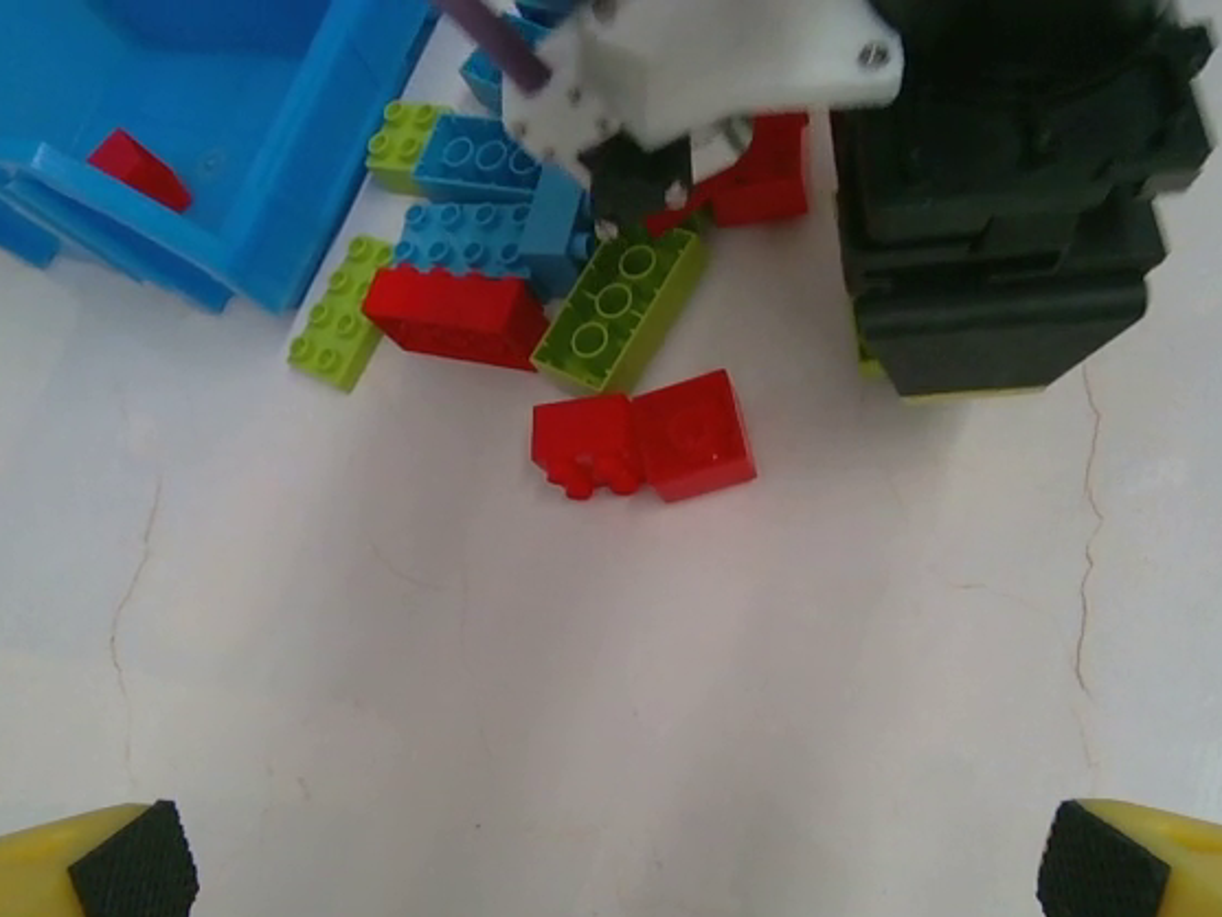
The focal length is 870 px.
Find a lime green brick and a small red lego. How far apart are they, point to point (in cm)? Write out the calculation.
Lime green brick: pixel (630, 295), depth ~ 29.2 cm
Small red lego: pixel (143, 170), depth ~ 39.9 cm
Gap in the image plane ~ 23.9 cm
Depth gap = 39.9 - 29.2 = 10.7 cm
Straight-line distance = sqrt(gap in the image plane**2 + depth gap**2) = sqrt(23.9**2 + 10.7**2) = 26.2 cm
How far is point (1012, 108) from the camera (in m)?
0.158
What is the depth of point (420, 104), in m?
0.356
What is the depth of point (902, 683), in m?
0.248
